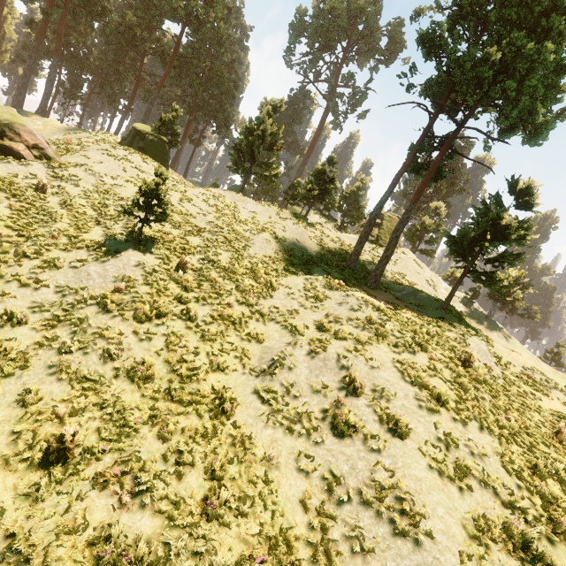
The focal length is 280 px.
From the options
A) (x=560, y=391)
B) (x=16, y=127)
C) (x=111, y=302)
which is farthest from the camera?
(x=16, y=127)

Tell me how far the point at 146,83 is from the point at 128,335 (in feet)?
224

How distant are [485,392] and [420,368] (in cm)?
323

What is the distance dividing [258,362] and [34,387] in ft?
19.8

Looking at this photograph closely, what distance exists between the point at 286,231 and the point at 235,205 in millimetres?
5182

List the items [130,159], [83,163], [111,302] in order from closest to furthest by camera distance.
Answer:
[111,302] → [83,163] → [130,159]

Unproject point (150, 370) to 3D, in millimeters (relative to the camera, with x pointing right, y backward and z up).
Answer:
(-3810, -8156, -2511)

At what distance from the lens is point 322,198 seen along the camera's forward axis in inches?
1076

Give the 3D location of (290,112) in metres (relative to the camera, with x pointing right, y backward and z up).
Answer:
(1.69, -63.53, 38.22)

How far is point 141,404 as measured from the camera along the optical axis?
7.43 meters

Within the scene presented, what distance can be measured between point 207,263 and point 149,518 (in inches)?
414

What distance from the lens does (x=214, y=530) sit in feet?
17.5

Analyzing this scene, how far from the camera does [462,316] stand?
62.7ft

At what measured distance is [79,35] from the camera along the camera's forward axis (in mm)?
45438

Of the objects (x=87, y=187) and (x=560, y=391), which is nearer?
(x=560, y=391)

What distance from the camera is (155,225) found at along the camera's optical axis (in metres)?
16.2

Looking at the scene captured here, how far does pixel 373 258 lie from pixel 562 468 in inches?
710

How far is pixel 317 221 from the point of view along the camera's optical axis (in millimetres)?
30859

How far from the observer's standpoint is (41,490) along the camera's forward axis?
17.5 feet

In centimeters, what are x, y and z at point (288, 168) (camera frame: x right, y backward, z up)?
(137, -6762, 2737)

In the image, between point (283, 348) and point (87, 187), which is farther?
point (87, 187)

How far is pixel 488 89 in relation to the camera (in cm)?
1669

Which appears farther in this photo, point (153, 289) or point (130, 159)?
point (130, 159)
